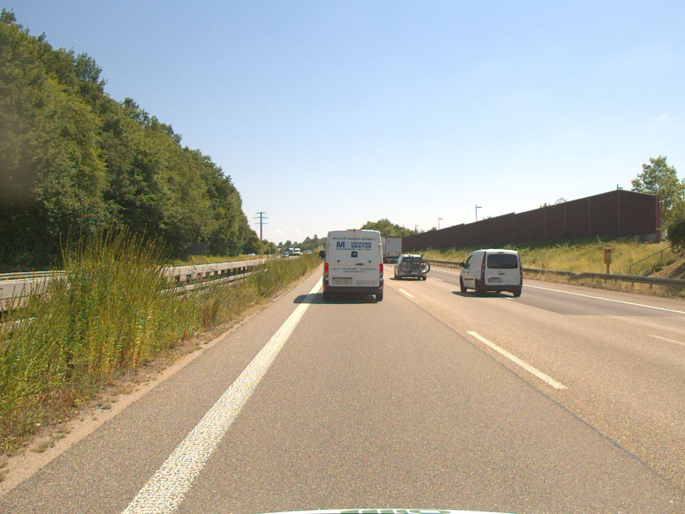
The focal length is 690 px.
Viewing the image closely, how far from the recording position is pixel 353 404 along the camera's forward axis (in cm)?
719

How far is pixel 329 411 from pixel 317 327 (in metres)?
7.89

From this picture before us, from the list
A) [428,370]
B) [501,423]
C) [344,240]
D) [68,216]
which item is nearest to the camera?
[501,423]

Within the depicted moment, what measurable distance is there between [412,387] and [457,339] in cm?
493

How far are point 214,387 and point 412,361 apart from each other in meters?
3.13

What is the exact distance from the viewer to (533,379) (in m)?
8.90

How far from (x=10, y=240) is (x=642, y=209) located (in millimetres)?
47916

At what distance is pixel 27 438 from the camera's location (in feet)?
19.2

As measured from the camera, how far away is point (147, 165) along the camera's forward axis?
80.3m

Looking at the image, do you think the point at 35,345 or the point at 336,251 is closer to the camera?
the point at 35,345

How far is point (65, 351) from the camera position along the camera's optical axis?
823 cm

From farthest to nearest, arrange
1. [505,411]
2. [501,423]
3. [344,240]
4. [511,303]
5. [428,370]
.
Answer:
[511,303], [344,240], [428,370], [505,411], [501,423]

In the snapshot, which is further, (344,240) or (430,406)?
(344,240)

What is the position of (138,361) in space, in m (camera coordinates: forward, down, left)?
(9.62, 1.37, 2.82)

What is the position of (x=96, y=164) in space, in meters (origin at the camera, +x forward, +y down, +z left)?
(61.75, -7.79, 21.73)

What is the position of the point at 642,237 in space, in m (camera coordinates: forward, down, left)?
(48.83, -1.34, -21.43)

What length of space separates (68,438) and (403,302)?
681 inches

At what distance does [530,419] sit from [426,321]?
981cm

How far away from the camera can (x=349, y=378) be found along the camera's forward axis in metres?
8.69

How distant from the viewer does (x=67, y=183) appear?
55.2 m

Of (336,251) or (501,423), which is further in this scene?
(336,251)

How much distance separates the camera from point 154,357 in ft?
33.2

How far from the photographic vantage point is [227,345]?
11800 millimetres
